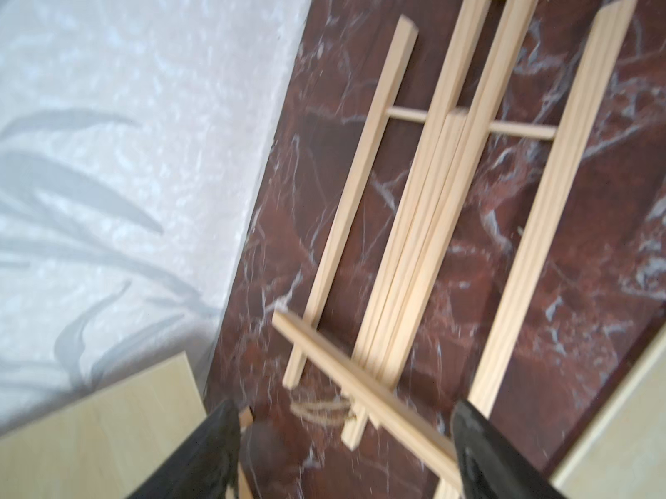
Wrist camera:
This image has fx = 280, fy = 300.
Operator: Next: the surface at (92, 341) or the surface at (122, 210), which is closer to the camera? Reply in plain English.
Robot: The surface at (122, 210), I think.
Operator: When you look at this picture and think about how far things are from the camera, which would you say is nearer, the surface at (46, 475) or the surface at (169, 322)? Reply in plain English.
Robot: The surface at (46, 475) is the nearer one.
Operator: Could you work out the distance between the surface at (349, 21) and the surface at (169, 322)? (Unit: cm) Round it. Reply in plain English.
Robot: My estimate is 42 cm.
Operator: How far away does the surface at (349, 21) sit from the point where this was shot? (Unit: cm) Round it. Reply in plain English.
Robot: Looks like 27 cm.
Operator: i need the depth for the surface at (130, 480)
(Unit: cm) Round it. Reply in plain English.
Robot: Close to 32 cm.
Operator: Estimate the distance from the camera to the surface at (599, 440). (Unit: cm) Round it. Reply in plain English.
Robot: Somewhere near 15 cm.
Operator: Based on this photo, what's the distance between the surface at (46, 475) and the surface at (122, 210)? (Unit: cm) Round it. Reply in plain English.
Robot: Close to 27 cm.
